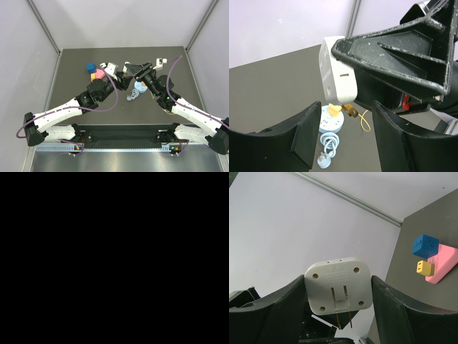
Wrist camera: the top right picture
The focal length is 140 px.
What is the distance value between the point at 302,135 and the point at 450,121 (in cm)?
75.7

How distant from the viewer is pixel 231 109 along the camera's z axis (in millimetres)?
458

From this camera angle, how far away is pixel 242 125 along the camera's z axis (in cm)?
43.2

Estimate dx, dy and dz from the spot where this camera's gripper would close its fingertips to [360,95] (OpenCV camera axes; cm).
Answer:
(1.8, -0.8, 2.2)

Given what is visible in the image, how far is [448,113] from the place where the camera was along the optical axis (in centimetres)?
15.9

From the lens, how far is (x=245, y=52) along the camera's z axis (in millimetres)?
569

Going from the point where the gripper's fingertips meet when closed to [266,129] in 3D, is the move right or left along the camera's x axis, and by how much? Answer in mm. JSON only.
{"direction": "left", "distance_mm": 45}

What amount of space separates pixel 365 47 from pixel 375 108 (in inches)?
2.26

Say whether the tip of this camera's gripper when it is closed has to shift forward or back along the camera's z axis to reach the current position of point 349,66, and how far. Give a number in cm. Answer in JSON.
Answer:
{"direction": "back", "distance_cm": 4.6}

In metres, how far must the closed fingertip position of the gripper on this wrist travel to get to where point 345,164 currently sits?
0.348

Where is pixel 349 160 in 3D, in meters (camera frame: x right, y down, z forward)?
(0.013, 0.230, 0.430)

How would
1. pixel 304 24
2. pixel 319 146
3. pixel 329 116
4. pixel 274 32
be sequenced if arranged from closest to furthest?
pixel 319 146 → pixel 329 116 → pixel 274 32 → pixel 304 24

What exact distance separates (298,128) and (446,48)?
11.7 cm

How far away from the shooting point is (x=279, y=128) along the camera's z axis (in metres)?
0.078

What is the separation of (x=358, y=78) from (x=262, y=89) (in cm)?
48.7

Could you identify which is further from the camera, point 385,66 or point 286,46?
point 286,46

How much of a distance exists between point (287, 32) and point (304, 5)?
14.3cm

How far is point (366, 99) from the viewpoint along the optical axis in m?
0.172

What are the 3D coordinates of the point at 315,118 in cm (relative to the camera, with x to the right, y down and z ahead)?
(-2.6, 2.8, 12.3)

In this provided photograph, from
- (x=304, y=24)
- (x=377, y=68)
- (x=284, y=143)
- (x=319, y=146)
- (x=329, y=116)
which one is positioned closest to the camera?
(x=284, y=143)

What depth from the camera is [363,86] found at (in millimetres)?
175

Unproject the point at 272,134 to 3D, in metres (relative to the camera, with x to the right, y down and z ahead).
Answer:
(-0.033, 0.022, 0.064)

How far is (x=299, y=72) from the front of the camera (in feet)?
2.083

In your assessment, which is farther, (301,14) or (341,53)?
(301,14)

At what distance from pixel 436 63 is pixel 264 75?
2.060 feet

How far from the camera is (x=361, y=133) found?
0.498m

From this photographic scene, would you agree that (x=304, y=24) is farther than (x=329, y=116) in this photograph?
Yes
